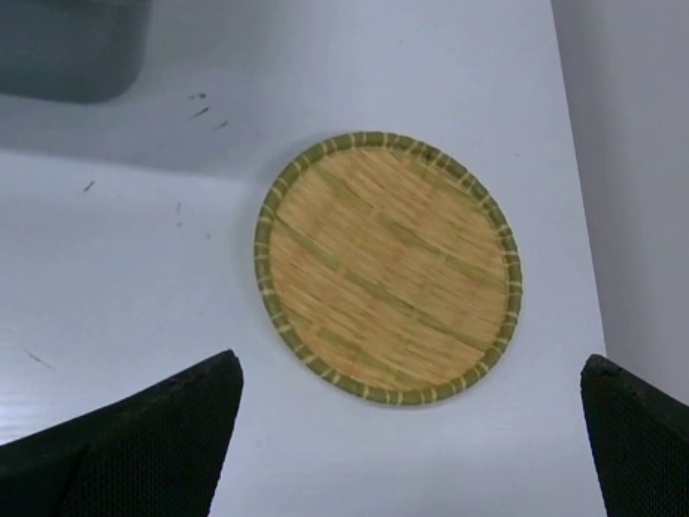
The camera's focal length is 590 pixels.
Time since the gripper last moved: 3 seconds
What is the distance that the fingertips are from the round orange-brown woven disc at (387, 268), in cm? Return JSON.
=> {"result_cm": 22.7}
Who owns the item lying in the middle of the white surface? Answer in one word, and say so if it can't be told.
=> Unknown
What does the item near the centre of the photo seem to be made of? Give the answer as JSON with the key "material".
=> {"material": "bamboo"}
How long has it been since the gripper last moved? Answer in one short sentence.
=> It has been 3 seconds since the gripper last moved.
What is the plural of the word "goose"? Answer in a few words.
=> The plural is "geese".
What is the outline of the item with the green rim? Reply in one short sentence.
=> It is roughly round.
